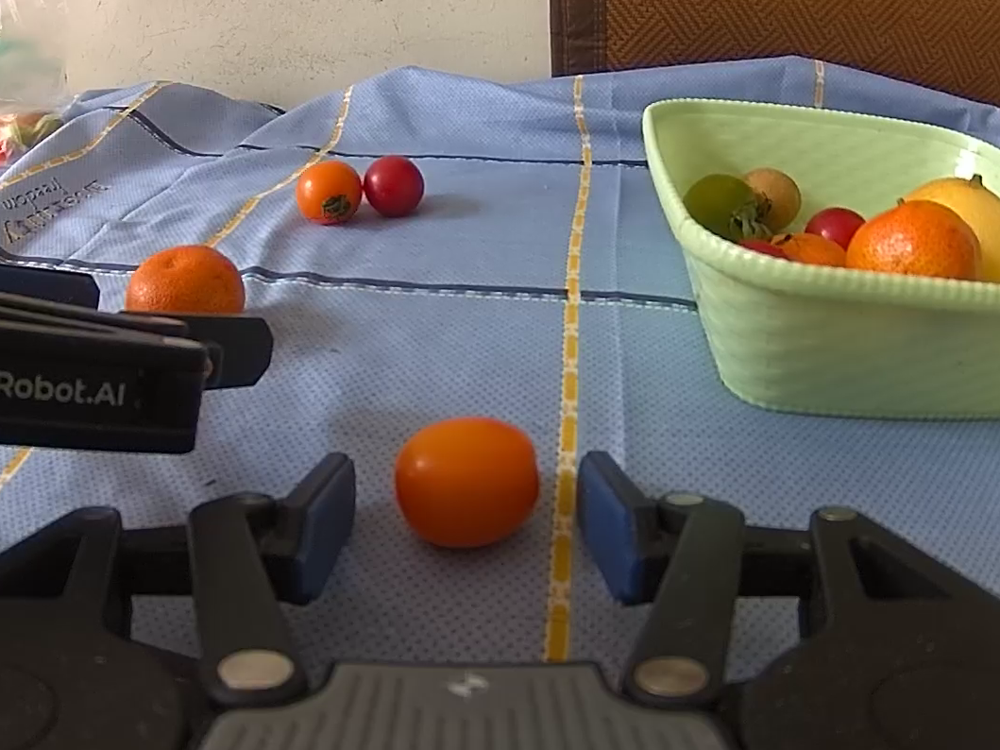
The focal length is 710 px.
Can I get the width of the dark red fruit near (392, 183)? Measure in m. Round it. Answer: About 0.03 metres
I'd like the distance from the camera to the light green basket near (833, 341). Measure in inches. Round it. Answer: About 6 inches
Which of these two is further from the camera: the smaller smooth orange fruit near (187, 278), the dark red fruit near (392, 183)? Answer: The dark red fruit
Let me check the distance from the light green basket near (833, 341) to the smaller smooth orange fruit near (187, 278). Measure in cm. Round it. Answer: About 18 centimetres
